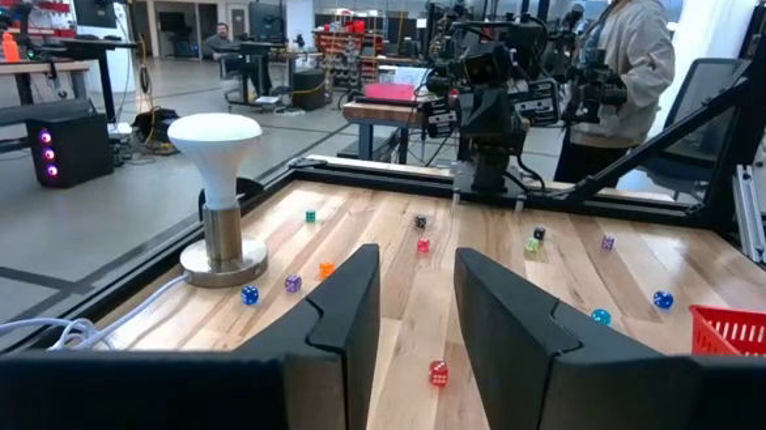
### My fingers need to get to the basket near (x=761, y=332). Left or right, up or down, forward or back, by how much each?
325 millimetres to the right, 181 millimetres down, 210 millimetres forward

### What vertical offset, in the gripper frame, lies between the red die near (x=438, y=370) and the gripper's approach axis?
193 millimetres down

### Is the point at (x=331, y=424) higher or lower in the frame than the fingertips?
lower

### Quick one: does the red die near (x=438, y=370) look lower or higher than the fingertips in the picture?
lower

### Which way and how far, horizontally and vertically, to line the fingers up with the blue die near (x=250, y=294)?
138 millimetres to the left, 176 millimetres down

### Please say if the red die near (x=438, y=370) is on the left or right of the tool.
right

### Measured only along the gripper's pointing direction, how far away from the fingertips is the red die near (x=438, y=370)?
178 millimetres

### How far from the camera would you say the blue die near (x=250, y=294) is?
416 millimetres

